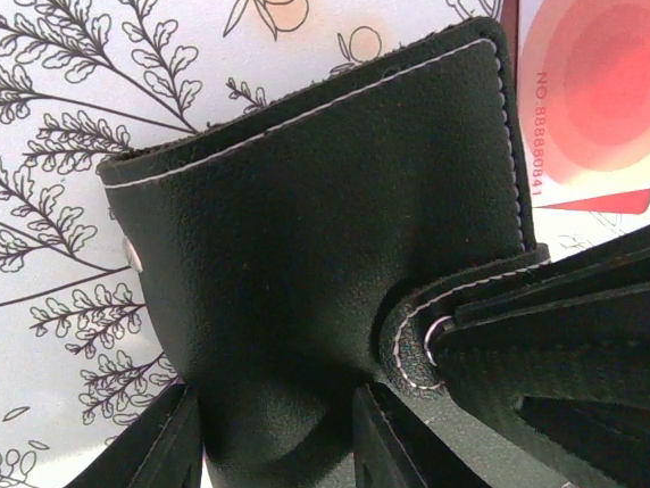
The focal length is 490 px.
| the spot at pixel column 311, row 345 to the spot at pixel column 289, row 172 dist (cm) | 3.1 |
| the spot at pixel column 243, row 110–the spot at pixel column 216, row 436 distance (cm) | 5.9 |
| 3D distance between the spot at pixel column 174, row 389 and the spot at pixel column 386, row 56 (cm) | 6.7 |
